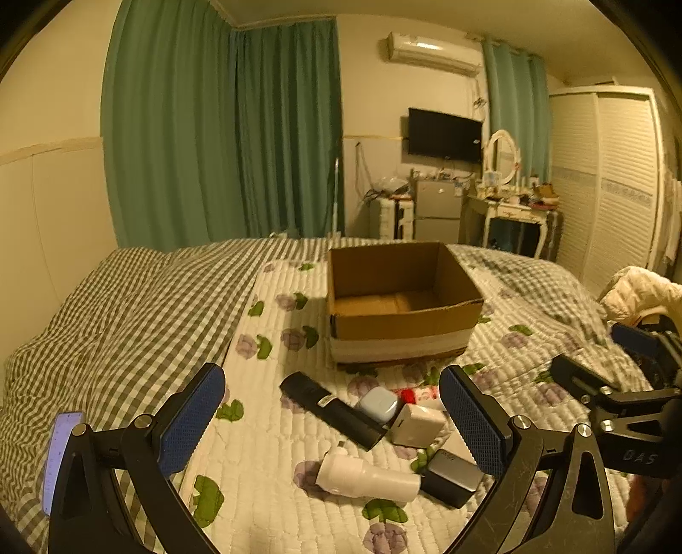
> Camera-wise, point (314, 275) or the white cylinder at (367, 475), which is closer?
The white cylinder at (367, 475), it seems.
